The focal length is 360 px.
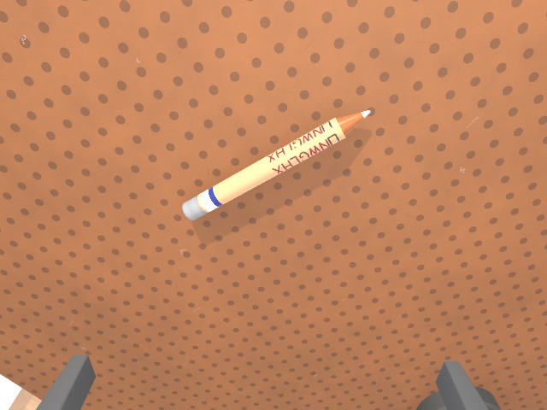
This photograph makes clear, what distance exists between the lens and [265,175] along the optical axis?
24.8cm

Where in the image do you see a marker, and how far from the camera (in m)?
(272, 165), 0.245 m

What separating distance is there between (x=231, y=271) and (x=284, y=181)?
0.097 metres

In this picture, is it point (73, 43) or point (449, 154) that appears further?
point (449, 154)

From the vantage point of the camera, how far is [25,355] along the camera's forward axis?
0.367m

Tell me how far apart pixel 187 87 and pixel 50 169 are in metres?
0.121

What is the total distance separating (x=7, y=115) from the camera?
0.793 feet

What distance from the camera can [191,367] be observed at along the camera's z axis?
378 millimetres

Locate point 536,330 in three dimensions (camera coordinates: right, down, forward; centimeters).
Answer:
(25.5, 12.1, 35.0)

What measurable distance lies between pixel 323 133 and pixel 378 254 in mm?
124

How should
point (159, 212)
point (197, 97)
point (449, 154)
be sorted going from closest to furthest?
point (197, 97)
point (449, 154)
point (159, 212)

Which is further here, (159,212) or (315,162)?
(159,212)

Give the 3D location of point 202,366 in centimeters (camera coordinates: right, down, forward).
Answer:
(-7.4, 16.9, 37.7)

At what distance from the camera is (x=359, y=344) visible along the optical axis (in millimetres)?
360

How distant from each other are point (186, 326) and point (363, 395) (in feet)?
0.708

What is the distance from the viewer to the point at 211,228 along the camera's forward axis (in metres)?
0.289

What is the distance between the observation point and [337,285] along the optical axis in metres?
0.320

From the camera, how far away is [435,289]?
32.3cm
